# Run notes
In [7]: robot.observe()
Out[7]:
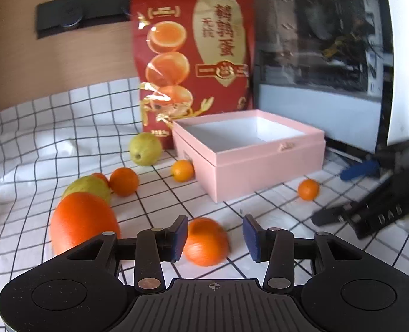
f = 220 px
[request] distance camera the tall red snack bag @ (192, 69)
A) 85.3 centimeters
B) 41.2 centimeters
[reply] B
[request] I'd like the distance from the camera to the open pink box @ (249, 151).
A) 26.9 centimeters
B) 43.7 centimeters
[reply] A
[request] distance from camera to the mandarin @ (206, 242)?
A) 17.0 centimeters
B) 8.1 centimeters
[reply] A
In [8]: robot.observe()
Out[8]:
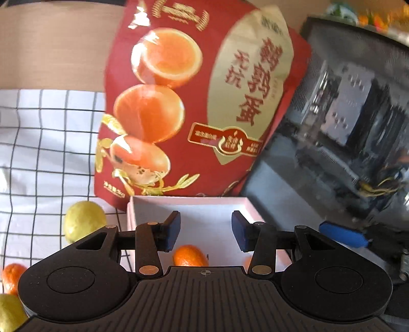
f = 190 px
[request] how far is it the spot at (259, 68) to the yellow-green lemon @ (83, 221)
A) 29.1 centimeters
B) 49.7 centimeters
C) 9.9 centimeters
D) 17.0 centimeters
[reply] A
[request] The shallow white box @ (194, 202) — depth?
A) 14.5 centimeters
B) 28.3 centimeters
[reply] B
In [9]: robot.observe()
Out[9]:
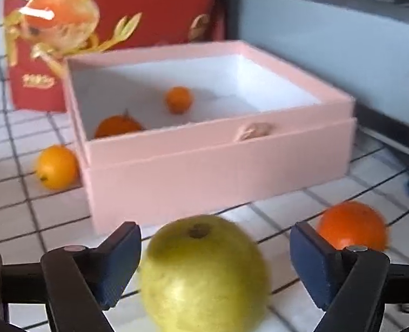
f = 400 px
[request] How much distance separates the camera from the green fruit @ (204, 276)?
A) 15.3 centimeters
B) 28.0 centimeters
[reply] A
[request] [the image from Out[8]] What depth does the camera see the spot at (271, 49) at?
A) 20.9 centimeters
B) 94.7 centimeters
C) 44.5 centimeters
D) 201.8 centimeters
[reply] A
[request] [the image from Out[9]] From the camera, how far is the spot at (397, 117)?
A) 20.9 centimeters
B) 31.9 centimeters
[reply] B
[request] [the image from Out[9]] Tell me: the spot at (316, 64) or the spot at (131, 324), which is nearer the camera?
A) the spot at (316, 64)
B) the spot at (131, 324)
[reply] B
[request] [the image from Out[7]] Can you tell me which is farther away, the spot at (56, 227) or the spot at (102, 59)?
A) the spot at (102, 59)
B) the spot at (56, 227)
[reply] A
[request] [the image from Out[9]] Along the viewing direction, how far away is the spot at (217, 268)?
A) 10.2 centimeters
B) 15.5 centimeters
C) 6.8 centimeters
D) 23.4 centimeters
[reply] B
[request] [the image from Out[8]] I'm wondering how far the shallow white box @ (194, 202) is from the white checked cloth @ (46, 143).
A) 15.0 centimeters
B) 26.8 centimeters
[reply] B
